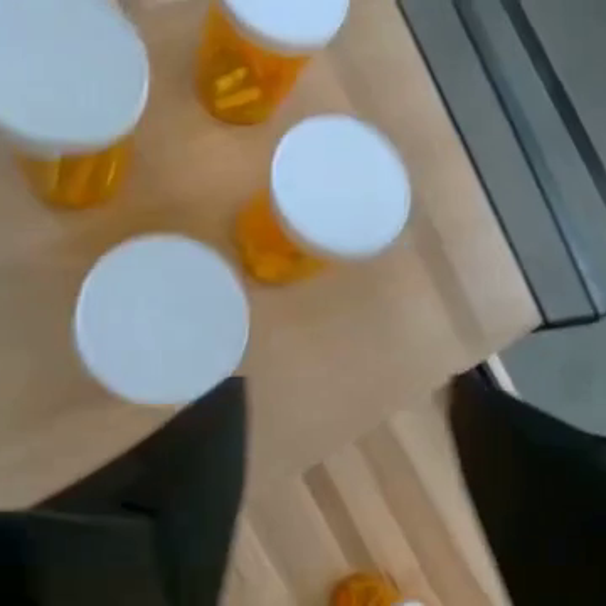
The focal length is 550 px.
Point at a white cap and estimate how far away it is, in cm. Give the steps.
Position in the image: (164, 302)
Endpoints: (74, 318), (248, 318)
Size in pixels = 248 - 74 = 174 px
Real size: about 4.4 cm
Distance from the camera = focal length * real size / size in pixels = 550 * 4.4 / 174 = 13.9 cm
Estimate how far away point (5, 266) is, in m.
0.190
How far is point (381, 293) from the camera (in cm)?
24.0
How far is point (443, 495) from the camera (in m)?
0.402
